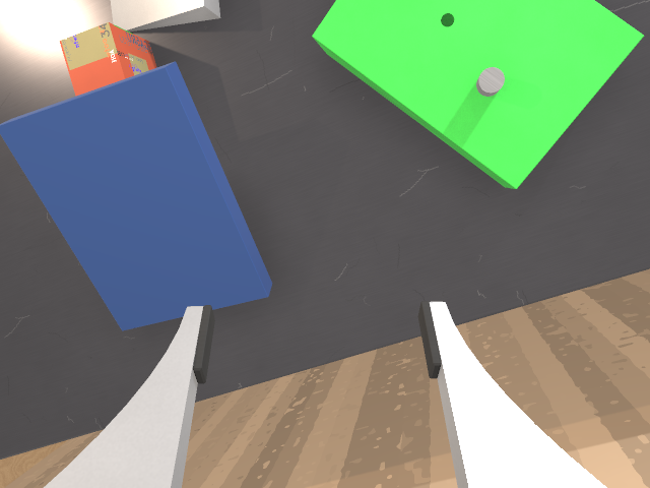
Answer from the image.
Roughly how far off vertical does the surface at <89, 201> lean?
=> 68°.
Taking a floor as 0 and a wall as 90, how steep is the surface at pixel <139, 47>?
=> 90°.
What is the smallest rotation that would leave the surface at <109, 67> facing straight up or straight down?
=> 0°.
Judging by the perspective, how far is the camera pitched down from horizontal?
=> 77°.
